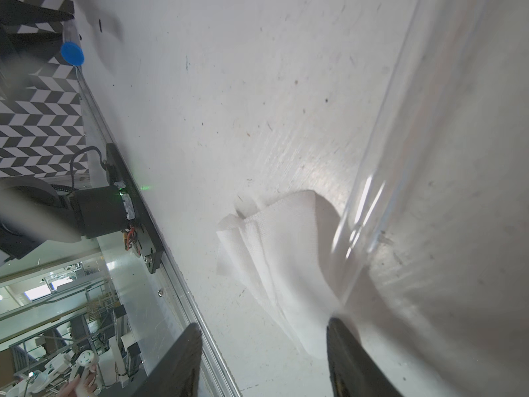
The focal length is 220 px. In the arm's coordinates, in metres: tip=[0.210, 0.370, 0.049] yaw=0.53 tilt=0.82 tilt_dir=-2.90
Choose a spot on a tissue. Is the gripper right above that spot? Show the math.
Tissue: at (280, 247)
Spot straight below the gripper: (296, 296)
Gap right in the picture ≈ -0.011 m
Gap up in the picture ≈ 0.023 m
Picture right, in the arm's axes = (cos(yaw), sin(yaw)) = (cos(0.53), sin(0.53)) = (0.863, 0.506)
Picture up, in the arm's axes = (-sin(yaw), cos(yaw)) = (-0.506, 0.863)
Move = gap right * picture right + gap up * picture up = -0.011 * (0.863, 0.506) + 0.023 * (-0.506, 0.863) = (-0.021, 0.014) m
Target = tip + move = (0.210, 0.370) + (-0.021, 0.014) = (0.189, 0.384) m
Distance to move = sqrt((-0.021)^2 + 0.014^2) = 0.025 m
Lined up (within 0.02 m)? 0.025 >= 0.02, so no
